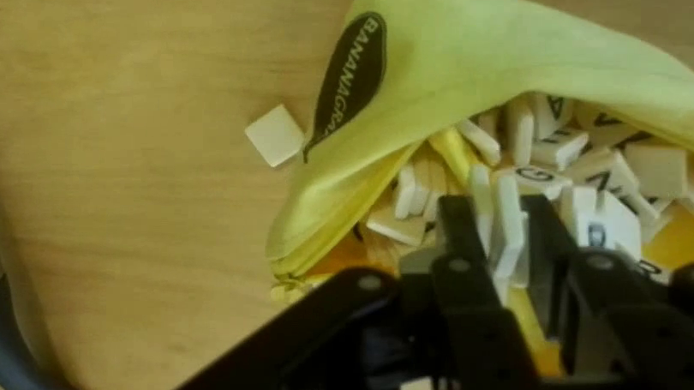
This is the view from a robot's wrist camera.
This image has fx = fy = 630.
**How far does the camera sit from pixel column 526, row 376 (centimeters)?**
8.8cm

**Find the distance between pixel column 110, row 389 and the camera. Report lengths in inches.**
11.7in

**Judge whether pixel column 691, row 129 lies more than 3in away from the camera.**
Yes

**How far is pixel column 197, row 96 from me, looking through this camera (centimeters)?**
24.2cm

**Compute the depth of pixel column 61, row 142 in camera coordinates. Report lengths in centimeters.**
25.5cm

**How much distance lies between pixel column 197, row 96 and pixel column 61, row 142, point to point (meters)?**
0.059m

